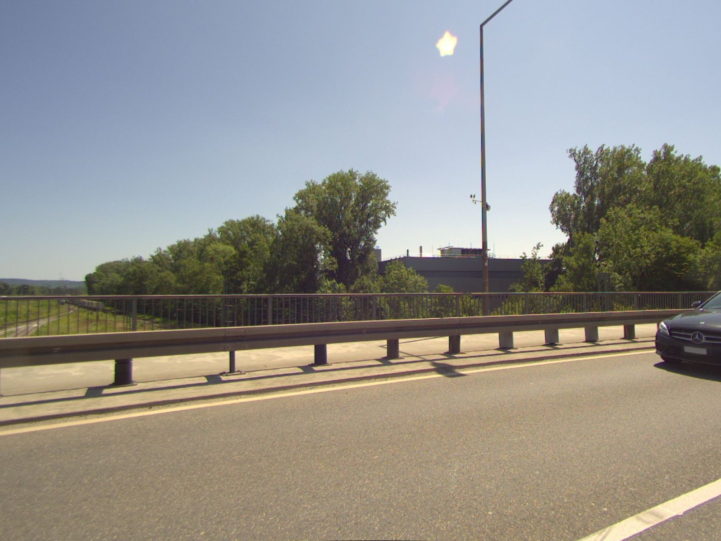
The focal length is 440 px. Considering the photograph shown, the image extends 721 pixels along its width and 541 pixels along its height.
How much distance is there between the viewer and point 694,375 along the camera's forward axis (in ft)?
21.8

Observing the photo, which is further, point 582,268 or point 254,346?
point 582,268

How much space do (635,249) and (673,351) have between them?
156ft

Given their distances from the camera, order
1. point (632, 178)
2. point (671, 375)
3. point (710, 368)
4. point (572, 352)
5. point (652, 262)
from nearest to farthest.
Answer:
1. point (671, 375)
2. point (710, 368)
3. point (572, 352)
4. point (652, 262)
5. point (632, 178)

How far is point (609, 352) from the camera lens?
8486 mm

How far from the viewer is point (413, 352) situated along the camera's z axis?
7912mm

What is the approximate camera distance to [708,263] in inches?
1969

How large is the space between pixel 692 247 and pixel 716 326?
193ft

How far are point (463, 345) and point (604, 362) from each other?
8.32 feet

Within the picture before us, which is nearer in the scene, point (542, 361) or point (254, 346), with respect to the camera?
point (254, 346)

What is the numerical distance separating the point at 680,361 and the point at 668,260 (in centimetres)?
5388

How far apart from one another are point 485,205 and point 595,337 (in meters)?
4.54

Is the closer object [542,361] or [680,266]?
[542,361]

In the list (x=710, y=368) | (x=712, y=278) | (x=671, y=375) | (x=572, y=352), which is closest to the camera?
(x=671, y=375)

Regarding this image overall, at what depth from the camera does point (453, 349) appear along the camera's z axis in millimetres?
8066

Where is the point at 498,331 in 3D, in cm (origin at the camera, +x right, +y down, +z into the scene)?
(275, 115, 867)

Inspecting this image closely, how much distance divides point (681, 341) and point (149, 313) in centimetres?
942

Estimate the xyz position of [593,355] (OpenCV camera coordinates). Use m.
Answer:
(4.40, 1.55, 8.18)

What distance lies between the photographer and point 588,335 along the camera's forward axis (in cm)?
986

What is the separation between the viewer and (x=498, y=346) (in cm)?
870

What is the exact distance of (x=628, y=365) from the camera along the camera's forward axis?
731 centimetres

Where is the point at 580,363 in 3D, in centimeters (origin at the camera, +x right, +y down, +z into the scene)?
(377, 153, 742)

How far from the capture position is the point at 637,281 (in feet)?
183
